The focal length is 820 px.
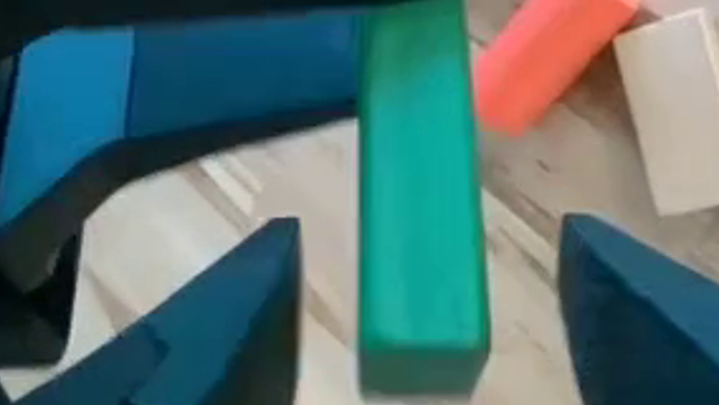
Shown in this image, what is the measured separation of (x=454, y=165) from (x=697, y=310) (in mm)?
33

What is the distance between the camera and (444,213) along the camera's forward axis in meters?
0.099

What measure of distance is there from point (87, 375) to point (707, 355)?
2.00 inches

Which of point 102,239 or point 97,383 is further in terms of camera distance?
point 102,239

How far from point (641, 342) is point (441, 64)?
1.70 inches

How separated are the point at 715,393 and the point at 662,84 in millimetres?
210

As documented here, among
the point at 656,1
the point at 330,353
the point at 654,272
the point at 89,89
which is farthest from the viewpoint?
the point at 330,353

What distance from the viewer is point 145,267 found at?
44.7 centimetres

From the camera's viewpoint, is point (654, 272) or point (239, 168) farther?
point (239, 168)

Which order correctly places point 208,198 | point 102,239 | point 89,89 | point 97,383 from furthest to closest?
1. point 102,239
2. point 208,198
3. point 89,89
4. point 97,383

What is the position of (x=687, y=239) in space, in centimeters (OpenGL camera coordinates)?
(10.8, -1.2, -27.5)

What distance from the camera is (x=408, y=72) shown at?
10.6 centimetres

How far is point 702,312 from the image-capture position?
0.078 m

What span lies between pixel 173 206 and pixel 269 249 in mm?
345

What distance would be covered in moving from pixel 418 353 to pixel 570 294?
0.021 m

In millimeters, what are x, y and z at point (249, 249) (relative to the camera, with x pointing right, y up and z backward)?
(-13, -5, -96)

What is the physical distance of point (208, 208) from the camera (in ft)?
1.354

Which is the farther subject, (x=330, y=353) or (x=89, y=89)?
(x=330, y=353)

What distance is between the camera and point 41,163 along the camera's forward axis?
0.139m

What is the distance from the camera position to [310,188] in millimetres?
371

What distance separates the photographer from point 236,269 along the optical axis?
0.089 metres

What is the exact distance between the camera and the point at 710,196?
0.849ft

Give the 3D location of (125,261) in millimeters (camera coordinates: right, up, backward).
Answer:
(-129, -32, -457)
